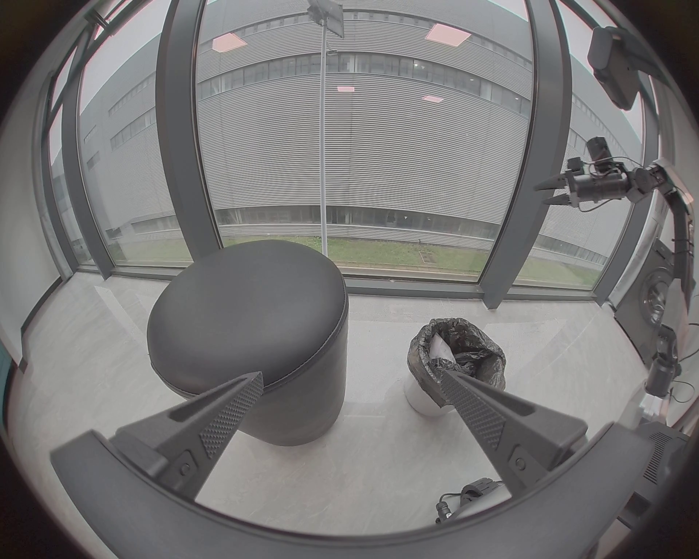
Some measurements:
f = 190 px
Question: Depth estimate for pixel (460, 312), please.
Answer: 81.6 centimetres

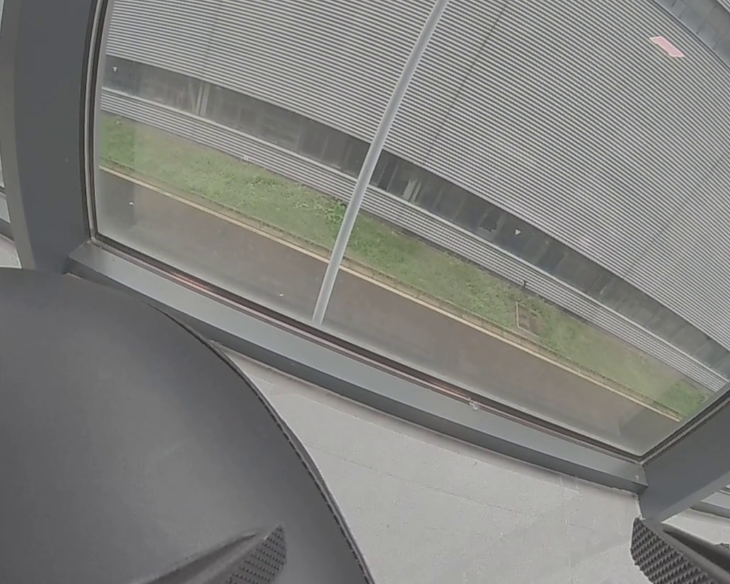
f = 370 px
Question: Depth estimate for pixel (455, 483), please.
Answer: 57.8 centimetres

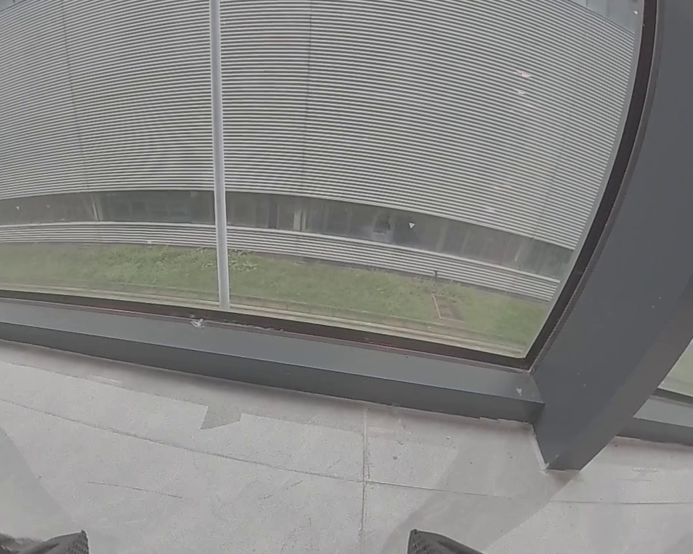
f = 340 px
Question: Depth estimate for pixel (38, 293), please.
Answer: 44.5 centimetres

